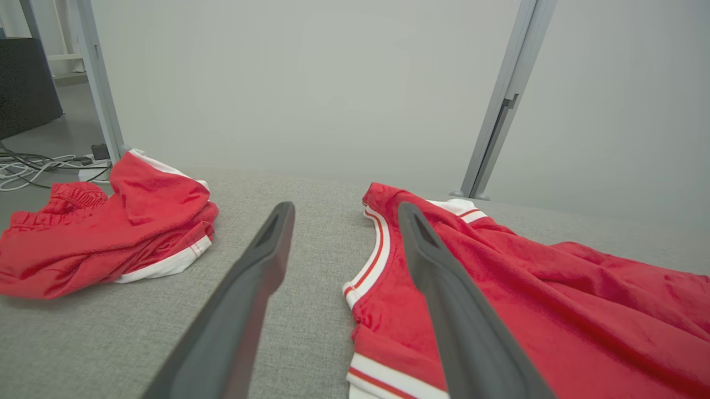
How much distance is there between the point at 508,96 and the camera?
2.024ft

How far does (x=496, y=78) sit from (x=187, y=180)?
633mm

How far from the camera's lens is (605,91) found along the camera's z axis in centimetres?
58.0

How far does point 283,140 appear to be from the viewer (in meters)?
0.72

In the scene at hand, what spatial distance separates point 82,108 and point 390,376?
8.548 feet

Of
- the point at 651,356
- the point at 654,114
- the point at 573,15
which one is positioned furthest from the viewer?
the point at 654,114

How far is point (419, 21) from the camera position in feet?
1.85

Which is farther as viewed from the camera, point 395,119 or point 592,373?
point 395,119

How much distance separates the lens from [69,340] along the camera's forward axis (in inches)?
7.04

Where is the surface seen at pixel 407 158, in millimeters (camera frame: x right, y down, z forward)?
(139, -94, 705)

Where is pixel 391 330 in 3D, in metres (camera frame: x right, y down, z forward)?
(0.028, 0.101, 0.203)

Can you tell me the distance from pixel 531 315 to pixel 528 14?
605 millimetres

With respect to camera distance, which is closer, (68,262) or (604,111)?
(68,262)

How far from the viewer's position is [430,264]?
78mm

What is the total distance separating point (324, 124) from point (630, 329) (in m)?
0.63

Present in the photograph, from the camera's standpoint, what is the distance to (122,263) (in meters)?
0.22

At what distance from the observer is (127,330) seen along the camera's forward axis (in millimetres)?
191

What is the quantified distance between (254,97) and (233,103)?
63 millimetres

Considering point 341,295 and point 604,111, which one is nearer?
point 341,295

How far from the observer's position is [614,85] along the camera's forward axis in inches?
22.50

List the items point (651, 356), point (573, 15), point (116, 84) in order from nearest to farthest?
1. point (651, 356)
2. point (573, 15)
3. point (116, 84)

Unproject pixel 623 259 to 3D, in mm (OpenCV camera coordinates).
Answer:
(303, 72, 293)

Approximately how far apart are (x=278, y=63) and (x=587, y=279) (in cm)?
67.3
